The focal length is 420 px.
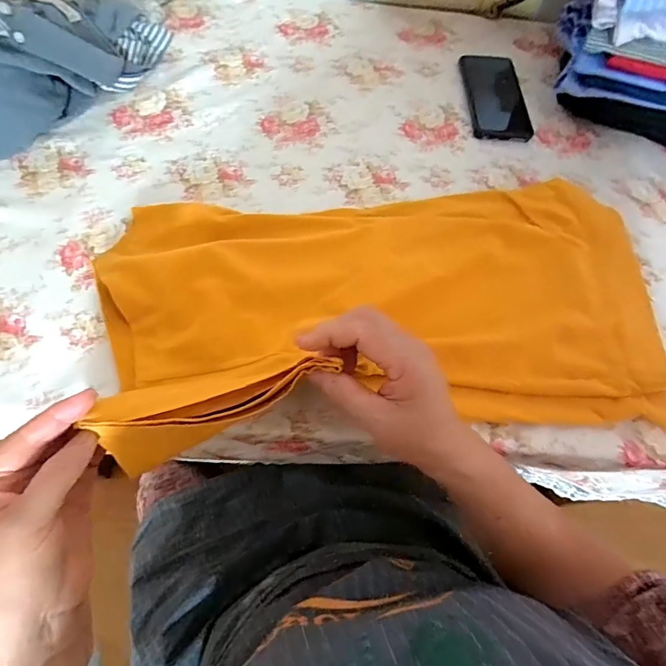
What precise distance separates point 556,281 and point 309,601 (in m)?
0.38

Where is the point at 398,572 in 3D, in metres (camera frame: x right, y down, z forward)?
(0.052, 0.191, 0.336)

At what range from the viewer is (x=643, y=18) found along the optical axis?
457 millimetres

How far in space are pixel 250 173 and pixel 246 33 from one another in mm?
263

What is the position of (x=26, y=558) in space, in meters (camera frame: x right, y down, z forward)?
(-0.172, 0.127, 0.237)

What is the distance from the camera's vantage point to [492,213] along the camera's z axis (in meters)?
0.45

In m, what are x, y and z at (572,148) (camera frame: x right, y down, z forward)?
(0.312, -0.241, 0.549)

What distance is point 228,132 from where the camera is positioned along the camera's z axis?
51.8cm

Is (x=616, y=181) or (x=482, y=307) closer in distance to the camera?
(x=482, y=307)

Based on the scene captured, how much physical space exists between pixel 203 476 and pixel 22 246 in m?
0.36

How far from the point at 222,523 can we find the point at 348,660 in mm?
347

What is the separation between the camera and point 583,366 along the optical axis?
411mm

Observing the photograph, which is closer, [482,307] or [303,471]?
[482,307]

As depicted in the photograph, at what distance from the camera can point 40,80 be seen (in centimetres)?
47.8

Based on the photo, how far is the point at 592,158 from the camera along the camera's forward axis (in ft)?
1.78

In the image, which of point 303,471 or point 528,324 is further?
point 303,471

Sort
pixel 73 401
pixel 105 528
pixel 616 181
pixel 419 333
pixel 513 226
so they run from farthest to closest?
pixel 105 528
pixel 616 181
pixel 513 226
pixel 419 333
pixel 73 401

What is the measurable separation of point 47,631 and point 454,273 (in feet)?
1.37

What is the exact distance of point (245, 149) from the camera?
508 mm

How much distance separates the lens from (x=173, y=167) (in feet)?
1.61

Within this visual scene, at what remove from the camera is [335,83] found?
22.41 inches

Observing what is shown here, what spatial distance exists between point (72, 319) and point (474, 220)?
416 mm

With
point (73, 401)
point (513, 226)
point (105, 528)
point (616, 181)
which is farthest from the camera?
point (105, 528)
